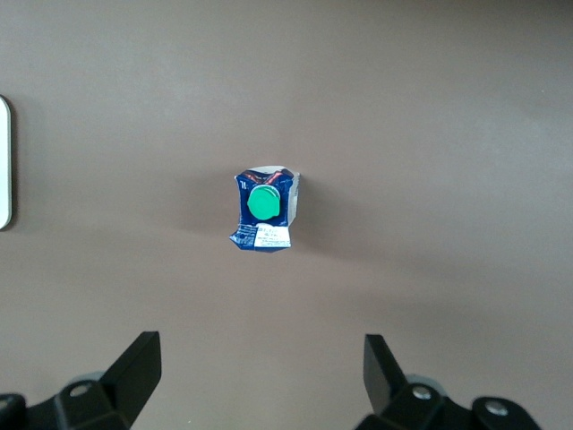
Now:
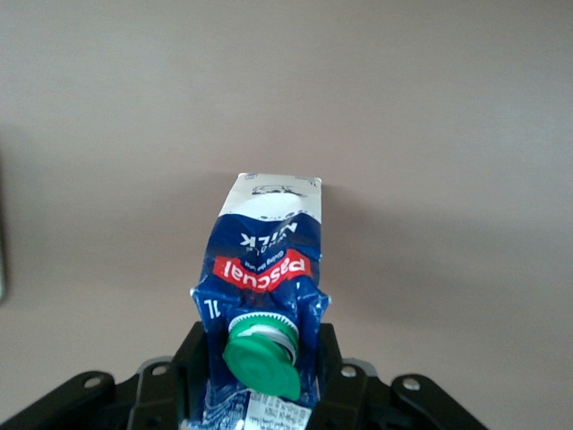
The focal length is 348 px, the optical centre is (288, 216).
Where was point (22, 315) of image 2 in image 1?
[23, 237]
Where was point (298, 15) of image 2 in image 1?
[224, 31]
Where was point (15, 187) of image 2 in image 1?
[25, 142]
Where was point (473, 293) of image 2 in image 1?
[349, 235]
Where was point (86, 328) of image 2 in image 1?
[68, 249]
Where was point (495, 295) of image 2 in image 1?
[366, 237]
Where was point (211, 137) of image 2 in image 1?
[163, 112]
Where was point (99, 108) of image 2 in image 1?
[87, 89]
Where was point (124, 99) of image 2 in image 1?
[105, 83]
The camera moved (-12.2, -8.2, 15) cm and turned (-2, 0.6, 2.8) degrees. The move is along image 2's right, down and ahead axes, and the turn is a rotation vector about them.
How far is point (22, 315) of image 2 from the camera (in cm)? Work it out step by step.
In image 1: (23, 237)
Lens distortion: small
With the camera's turn undone = (23, 237) rotated by (2, -0.6, -2.8) degrees = (19, 238)
Shift in y = 238 − 315 = -77 px
Pixels from centre = 238 − 216 = 22 px
Depth = (focal length × move down − pixels from centre × move ahead) / shift = (348 × (-8.2) − 22 × 15) / (-77) = (-2853.6 − 330) / (-77) = -3183.6 / (-77) = 41.3 cm
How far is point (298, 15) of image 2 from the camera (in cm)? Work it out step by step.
In image 1: (224, 31)
Lens distortion: small
With the camera's turn undone = (224, 31) rotated by (2, -0.6, -2.8) degrees = (209, 18)
Shift in x = 209 − 298 = -89 px
Pixels from centre = 209 − 288 = -79 px
Depth = (focal length × move right − pixels from centre × move ahead) / shift = (348 × (-12.2) − (-79) × 15) / (-89) = (-4245.6 − (-1185)) / (-89) = -3060.6 / (-89) = 34.4 cm
